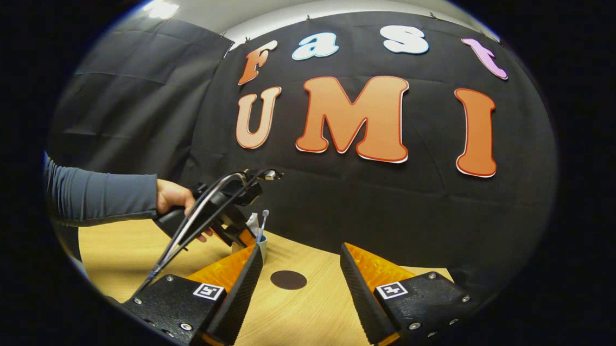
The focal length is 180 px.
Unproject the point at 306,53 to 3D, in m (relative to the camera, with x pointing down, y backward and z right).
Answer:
(-0.571, -0.568, 0.003)

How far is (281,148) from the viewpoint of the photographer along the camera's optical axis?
62.0 centimetres

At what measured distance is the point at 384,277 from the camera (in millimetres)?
83

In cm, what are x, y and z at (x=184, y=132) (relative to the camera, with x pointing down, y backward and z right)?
(-26.1, -77.8, -69.9)

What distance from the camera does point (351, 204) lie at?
1.649 feet

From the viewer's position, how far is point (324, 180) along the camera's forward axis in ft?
1.78

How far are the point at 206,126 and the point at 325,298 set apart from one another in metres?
1.01

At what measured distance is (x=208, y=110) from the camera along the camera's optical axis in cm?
81.2

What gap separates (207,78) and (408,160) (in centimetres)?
114.7

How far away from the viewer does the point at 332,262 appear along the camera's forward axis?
477 millimetres

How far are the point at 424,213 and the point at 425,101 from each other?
35.8 centimetres

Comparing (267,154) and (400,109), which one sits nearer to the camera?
(400,109)

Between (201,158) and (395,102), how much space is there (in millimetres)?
940

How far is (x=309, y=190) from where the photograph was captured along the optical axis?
57.0 centimetres

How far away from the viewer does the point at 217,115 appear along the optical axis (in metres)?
0.83

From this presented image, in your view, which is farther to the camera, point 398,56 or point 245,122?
point 245,122

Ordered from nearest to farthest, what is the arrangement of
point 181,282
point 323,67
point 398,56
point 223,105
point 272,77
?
point 181,282
point 398,56
point 323,67
point 272,77
point 223,105

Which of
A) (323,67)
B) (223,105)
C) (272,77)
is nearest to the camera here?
(323,67)

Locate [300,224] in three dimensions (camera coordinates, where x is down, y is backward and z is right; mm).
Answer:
(206, -589, -24)

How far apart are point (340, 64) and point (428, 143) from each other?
0.42 metres

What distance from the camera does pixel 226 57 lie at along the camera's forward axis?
80.6 centimetres

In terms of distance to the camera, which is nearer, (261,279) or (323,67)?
(261,279)

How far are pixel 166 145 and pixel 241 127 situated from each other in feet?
1.52
